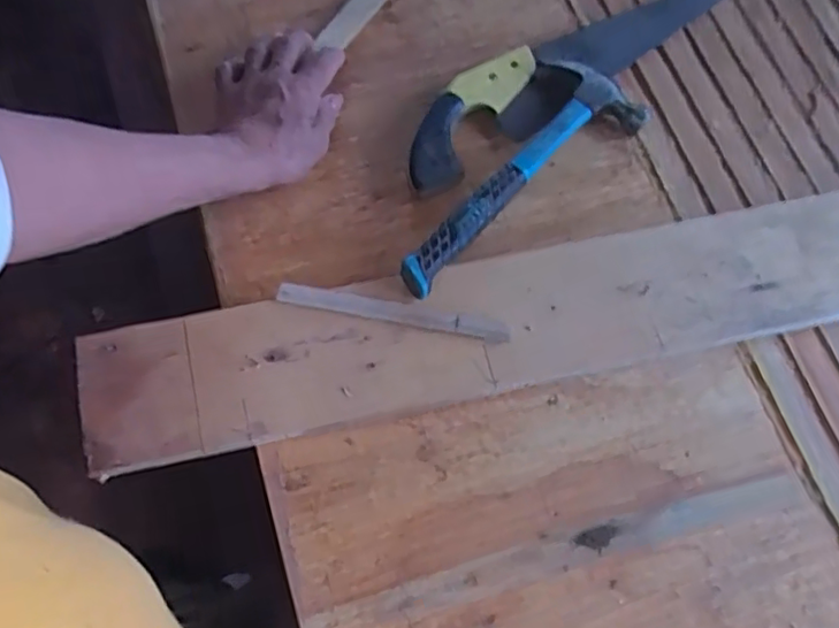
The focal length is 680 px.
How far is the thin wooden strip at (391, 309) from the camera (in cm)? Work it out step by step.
Opposite edges: (278, 289), (509, 334)
True span ≈ 18.0 cm
Span in pixels = sqrt((509 - 278)^2 + (334 - 289)^2) = 235 px
Depth = focal length * true span / span in pixels = 680 * 18.0 / 235 = 52.1 cm
